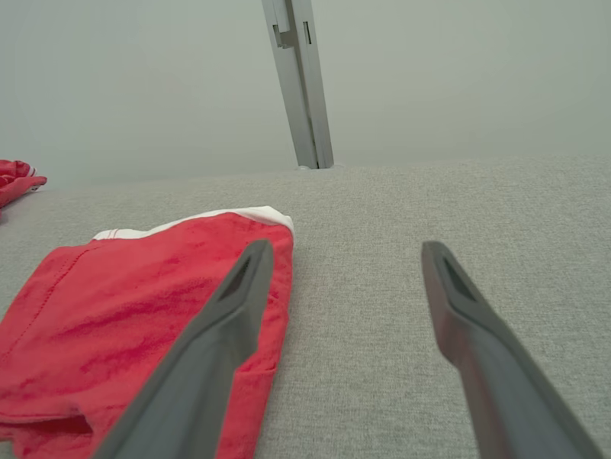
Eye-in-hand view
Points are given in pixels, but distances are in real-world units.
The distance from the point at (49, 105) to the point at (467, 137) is 84.6cm.
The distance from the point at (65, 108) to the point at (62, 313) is 74.2cm.
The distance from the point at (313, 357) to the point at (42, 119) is 88.0cm.
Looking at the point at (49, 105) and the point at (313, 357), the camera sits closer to the point at (313, 357).
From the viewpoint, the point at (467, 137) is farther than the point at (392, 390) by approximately 48.0cm.
